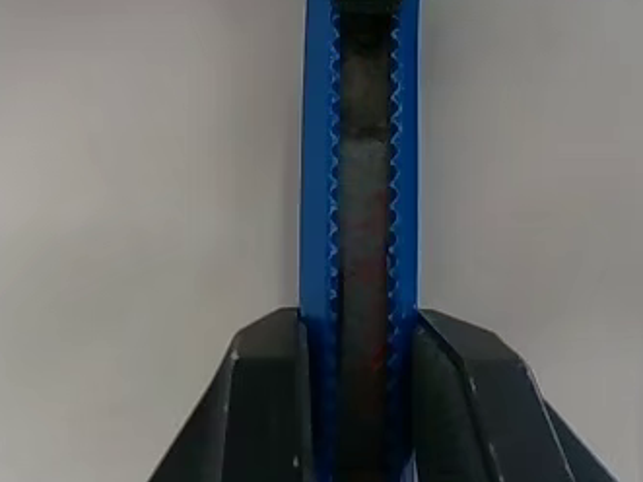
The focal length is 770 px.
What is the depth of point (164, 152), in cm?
10.2
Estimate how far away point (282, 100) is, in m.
0.10
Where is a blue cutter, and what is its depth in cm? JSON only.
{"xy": [358, 185], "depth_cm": 9.6}
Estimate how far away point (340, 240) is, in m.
0.10
